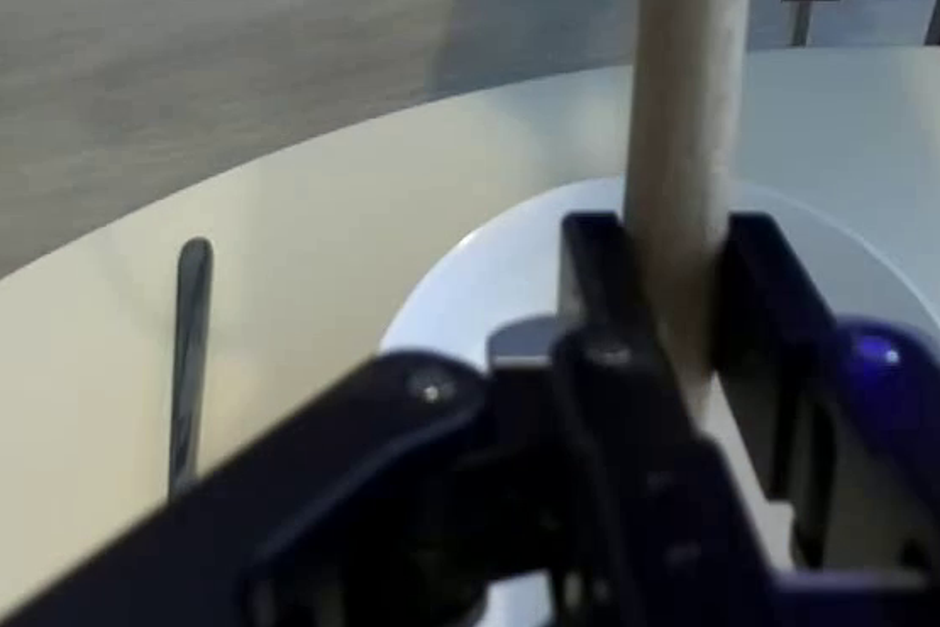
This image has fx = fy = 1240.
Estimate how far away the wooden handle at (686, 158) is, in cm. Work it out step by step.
Real size ≈ 1.3 cm
Edge pixels: (627, 153), (732, 162)
Size in the image = √((732 − 627)² + (162 − 153)²) = 105 px
Depth = focal length × real size / size in the image = 1240 × 1.3 / 105 = 15.4 cm
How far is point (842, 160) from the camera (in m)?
0.441
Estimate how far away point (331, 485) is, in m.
0.105
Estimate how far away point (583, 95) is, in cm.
47.2
